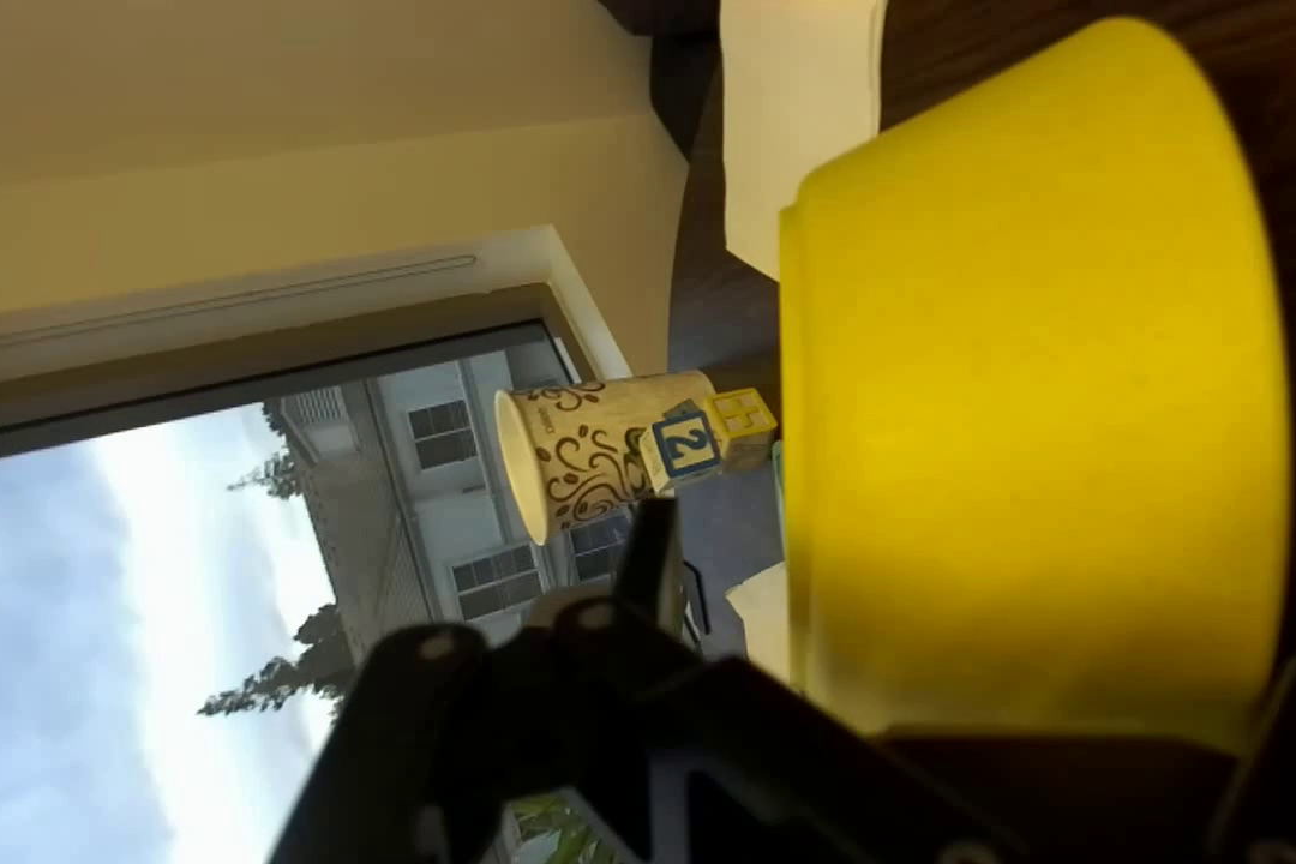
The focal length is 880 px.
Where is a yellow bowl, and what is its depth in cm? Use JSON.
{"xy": [1037, 448], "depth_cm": 12.8}
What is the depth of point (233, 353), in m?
1.390
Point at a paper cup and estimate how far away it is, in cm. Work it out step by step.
Pixel: (568, 427)
Opposite edges: (602, 382), (615, 508)
Size in the image = sqrt((615 - 602)**2 + (508 - 382)**2) = 127 px
True size ~ 7.0 cm
Depth = focal length * true size / size in the image = 880 * 7.0 / 127 = 48.5 cm
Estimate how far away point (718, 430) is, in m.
0.442
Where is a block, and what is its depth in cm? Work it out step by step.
Pixel: (679, 454)
Opposite edges: (644, 461), (715, 437)
Size in the image = sqrt((715 - 644)**2 + (461 - 437)**2) = 75 px
True size ~ 3.8 cm
Depth = focal length * true size / size in the image = 880 * 3.8 / 75 = 44.6 cm
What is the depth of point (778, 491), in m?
0.466
